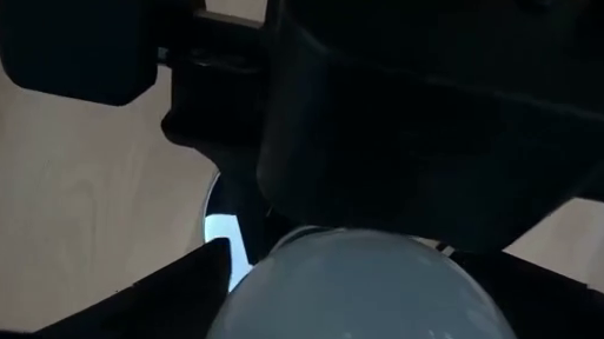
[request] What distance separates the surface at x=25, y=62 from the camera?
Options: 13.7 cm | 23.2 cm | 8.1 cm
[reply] 8.1 cm
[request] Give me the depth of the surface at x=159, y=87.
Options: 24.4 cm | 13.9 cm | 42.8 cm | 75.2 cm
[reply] 24.4 cm
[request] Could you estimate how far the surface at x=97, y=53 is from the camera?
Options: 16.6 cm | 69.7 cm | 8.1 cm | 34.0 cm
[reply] 8.1 cm
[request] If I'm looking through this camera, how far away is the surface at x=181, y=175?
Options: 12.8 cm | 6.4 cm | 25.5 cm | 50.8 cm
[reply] 25.5 cm
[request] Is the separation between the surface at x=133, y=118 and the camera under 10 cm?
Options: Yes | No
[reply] No
